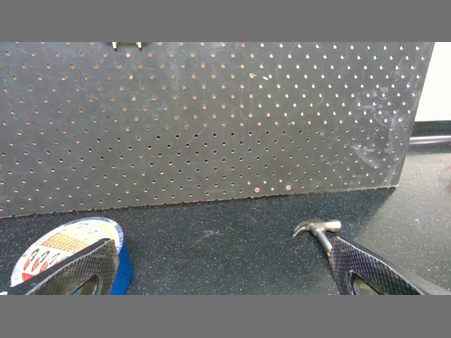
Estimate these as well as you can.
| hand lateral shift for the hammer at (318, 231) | right by 11.7 centimeters |
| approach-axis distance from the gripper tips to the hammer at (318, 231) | 15.0 centimeters |
